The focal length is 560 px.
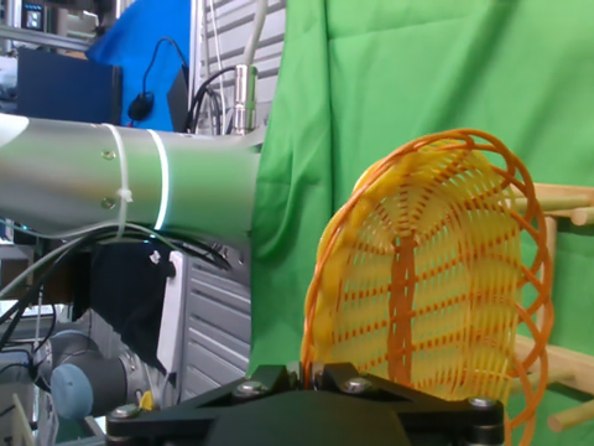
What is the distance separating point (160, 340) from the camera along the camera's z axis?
1.145 metres

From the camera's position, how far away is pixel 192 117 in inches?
35.20

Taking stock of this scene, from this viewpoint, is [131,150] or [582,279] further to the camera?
[131,150]

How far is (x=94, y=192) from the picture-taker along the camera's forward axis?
0.536 m

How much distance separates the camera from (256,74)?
0.675 m

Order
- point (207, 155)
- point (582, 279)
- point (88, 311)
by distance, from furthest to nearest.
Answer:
point (88, 311) > point (207, 155) > point (582, 279)

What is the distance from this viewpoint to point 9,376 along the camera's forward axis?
1.330 meters

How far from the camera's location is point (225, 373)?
0.820 m

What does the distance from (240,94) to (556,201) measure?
409 mm

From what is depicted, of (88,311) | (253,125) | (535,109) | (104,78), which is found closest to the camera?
(535,109)

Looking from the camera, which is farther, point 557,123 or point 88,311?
point 88,311

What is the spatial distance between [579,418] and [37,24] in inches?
87.54

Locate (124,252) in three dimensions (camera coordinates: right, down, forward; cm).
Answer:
(-41.4, 7.0, 135.8)

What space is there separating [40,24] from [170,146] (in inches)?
70.77

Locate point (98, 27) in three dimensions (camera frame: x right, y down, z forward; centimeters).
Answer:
(-50.9, -50.0, 145.4)

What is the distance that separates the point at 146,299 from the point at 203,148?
703mm

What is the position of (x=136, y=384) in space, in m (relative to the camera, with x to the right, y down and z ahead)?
(-0.356, 0.359, 1.264)

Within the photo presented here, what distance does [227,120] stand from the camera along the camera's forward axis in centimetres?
79.8

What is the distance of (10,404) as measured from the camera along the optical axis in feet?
11.263

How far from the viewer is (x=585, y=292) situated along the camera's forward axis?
37.9 centimetres

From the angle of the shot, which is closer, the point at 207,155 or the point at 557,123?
the point at 557,123

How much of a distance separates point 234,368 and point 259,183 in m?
0.309

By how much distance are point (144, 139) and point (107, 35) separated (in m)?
0.985
